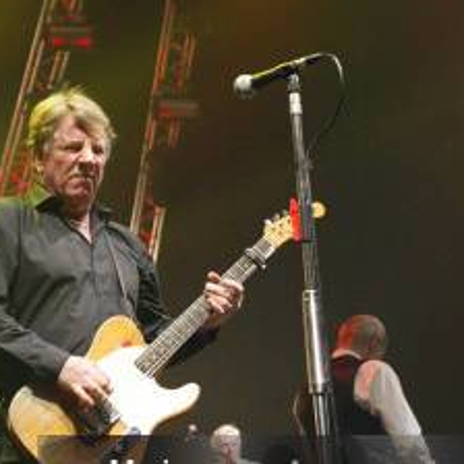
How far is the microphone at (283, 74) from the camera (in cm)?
302.0
